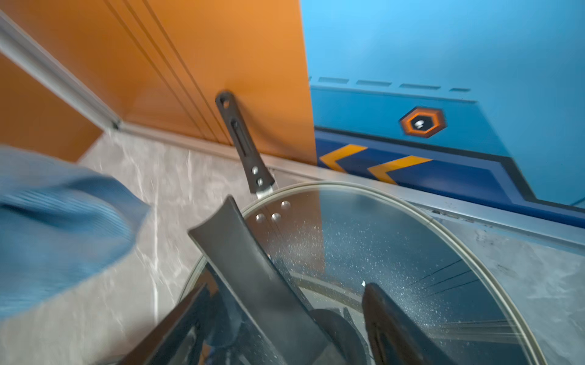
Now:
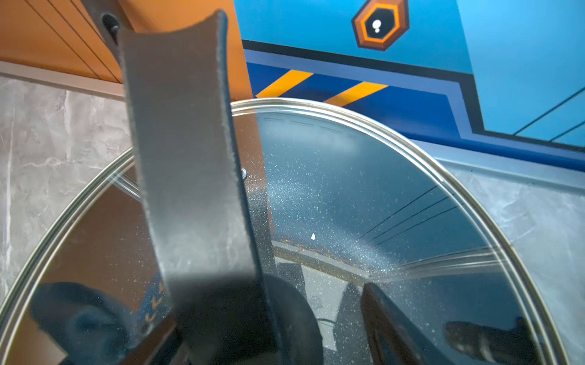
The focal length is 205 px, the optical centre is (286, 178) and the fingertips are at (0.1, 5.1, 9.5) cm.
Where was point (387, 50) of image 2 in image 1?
[430, 138]
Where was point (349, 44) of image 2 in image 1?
[397, 133]
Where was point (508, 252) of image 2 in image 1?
[524, 327]
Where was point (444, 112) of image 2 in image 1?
[491, 183]
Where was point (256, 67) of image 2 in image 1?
[322, 142]
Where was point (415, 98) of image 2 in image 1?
[459, 169]
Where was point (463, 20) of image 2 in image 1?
[493, 124]
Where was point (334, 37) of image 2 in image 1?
[385, 128]
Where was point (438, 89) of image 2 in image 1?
[481, 165]
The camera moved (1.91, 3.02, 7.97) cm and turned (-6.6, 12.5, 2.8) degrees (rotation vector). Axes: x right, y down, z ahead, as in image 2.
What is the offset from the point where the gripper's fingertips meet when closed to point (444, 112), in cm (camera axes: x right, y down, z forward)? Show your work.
In image 1: (491, 183)
Lens distortion: small, but non-square pixels can throw off triangulation
Depth by eye ≈ 23.6 cm
Right of the camera ≈ 18.3 cm
Down from the camera ≈ -7.1 cm
From the fingertips = (right, down, depth) - fingertips = (18.3, -7.1, 23.6) - (0.1, 5.1, 9.5) = (18.2, -12.2, 14.1) cm
Between the fingers? no
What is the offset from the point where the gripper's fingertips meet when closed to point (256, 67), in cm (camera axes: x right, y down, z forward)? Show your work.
In image 1: (322, 142)
Lens distortion: small, but non-square pixels can throw off triangulation
Depth by eye ≈ 24.8 cm
Right of the camera ≈ -3.6 cm
Down from the camera ≈ -12.5 cm
From the fingertips = (right, down, depth) - fingertips = (-3.6, -12.5, 24.8) - (0.1, 5.1, 9.5) = (-3.7, -17.6, 15.3) cm
Between the fingers? no
